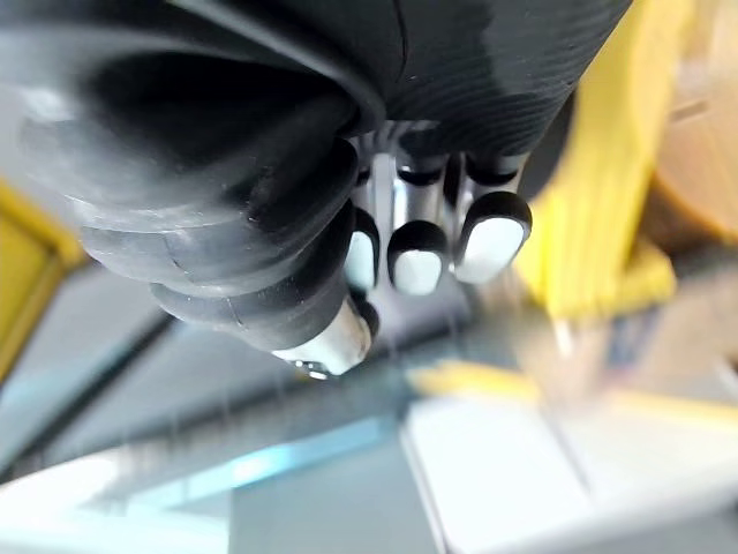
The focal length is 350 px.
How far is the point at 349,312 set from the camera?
0.392ft

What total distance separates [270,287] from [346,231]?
26 millimetres

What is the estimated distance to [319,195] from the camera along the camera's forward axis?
0.063 metres

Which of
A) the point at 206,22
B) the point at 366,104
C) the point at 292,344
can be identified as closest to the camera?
the point at 206,22

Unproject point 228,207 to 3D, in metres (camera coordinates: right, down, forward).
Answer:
(-0.019, -0.012, 0.051)

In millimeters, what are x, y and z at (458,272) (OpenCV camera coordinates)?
(38, -7, 137)

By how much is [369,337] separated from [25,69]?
11.6 cm

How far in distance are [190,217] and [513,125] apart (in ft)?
0.251

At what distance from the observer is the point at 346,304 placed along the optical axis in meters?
0.117

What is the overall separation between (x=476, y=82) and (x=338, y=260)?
4.6 cm

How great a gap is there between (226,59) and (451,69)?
4.0 centimetres

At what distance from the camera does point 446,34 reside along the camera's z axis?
5.7 cm

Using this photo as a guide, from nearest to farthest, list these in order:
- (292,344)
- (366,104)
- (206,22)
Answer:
1. (206,22)
2. (366,104)
3. (292,344)

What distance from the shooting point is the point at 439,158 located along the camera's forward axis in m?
0.111

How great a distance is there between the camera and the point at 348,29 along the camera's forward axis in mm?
50

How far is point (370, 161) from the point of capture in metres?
0.108

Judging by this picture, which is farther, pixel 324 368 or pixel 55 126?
pixel 324 368

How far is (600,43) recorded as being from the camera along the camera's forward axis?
0.064 meters

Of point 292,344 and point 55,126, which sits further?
point 292,344

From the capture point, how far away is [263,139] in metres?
0.050

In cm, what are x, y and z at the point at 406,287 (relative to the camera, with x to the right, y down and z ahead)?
(1.8, -0.1, 13.9)

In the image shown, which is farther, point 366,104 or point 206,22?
point 366,104

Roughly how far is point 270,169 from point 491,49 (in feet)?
0.144
